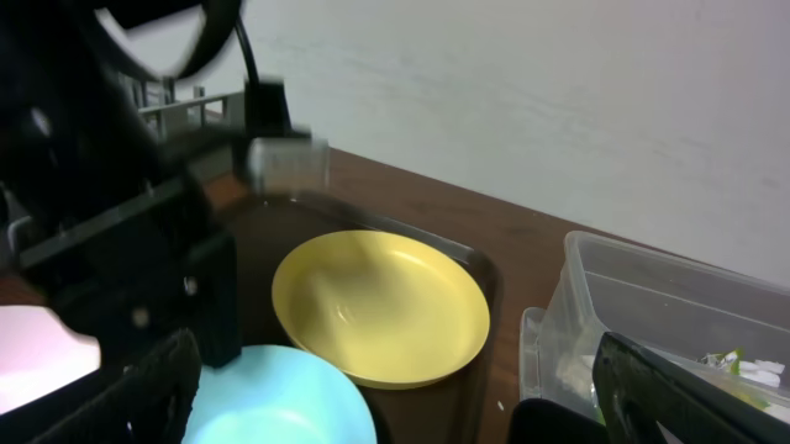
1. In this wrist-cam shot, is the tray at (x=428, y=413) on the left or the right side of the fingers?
right
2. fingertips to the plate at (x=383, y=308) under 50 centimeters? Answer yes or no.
yes
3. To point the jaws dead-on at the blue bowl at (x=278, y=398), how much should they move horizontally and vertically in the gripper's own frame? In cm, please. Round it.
left by 7 centimeters, then down by 13 centimeters
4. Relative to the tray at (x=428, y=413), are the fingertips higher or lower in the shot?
higher
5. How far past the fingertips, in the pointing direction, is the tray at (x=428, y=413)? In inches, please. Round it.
5 inches
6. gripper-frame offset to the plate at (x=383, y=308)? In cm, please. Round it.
left by 1 centimeter, then down by 15 centimeters, then forward by 22 centimeters
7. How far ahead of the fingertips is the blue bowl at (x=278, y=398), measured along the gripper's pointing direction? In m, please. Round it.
0.10 meters
